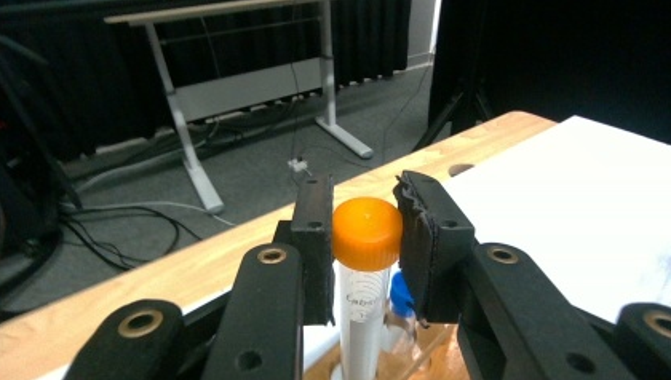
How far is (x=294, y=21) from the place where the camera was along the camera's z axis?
1.823 metres

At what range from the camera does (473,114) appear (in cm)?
151.4

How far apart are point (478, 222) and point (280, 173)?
4.277 ft

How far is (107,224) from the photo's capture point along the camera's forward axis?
4.493 ft

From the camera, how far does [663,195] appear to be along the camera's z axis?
393 mm

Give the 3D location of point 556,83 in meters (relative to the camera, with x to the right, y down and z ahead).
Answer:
(0.685, -0.329, 1.068)

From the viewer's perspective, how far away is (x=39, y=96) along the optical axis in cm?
155.3

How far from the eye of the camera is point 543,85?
43.74 inches

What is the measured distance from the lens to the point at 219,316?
0.067 metres

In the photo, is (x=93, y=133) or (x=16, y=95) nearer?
(x=16, y=95)

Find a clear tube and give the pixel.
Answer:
[365,238]

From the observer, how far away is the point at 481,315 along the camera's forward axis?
0.068 metres

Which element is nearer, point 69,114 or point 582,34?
point 582,34

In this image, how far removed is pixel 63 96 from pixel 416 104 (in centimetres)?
185.6

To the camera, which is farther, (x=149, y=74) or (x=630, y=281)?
(x=149, y=74)

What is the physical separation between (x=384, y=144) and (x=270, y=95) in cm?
60.8

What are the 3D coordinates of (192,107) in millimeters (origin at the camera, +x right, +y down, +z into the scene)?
(-630, -363, 1524)

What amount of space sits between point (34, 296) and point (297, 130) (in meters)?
1.325
